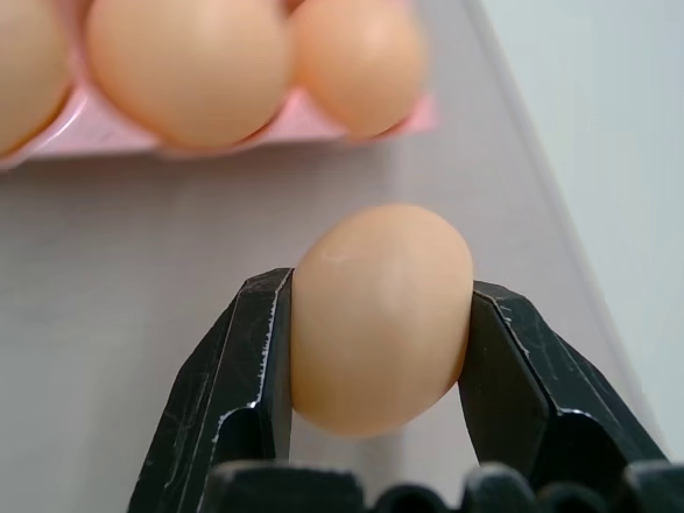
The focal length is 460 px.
The estimated depth of point (372, 313) from the camera is 78 mm.
Point (303, 29) lies at roughly 116 mm from the camera.
Along the camera's viewing axis, the egg located at (379, 314) is 78 mm out.
The z-distance from the camera to point (599, 388) is 64 mm.
